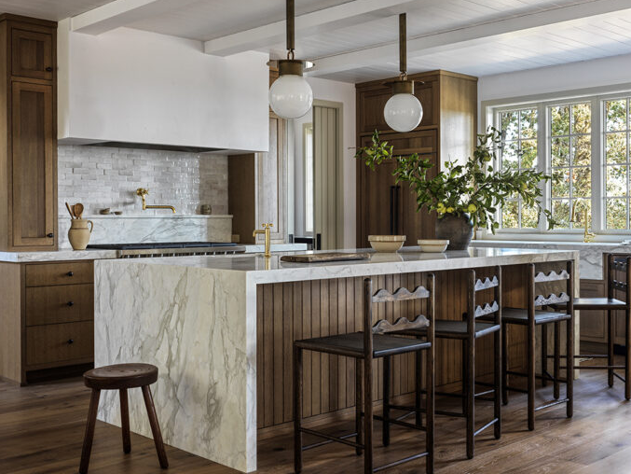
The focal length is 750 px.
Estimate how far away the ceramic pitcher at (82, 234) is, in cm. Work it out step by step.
Edge pixels: (80, 218), (80, 250)
Real size ≈ 23.7 cm
Size in the image = 250 - 218 = 32 px
Distance from the camera = focal length · real size / size in the image = 750 · 23.7 / 32 = 555.5 cm
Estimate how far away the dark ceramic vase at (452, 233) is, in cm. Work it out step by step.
Edge pixels: (435, 231), (473, 231)
Real size ≈ 25.0 cm
Size in the image = 473 - 435 = 38 px
Distance from the camera = focal length · real size / size in the image = 750 · 25.0 / 38 = 493.4 cm
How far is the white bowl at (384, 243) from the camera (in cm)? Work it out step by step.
Edge pixels: (368, 240), (405, 240)
Real size ≈ 23.4 cm
Size in the image = 405 - 368 = 37 px
Distance from the camera = focal length · real size / size in the image = 750 · 23.4 / 37 = 474.3 cm
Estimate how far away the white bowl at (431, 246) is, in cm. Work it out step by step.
Edge pixels: (417, 243), (449, 243)
Real size ≈ 20.0 cm
Size in the image = 449 - 417 = 32 px
Distance from the camera = focal length · real size / size in the image = 750 · 20.0 / 32 = 468.8 cm
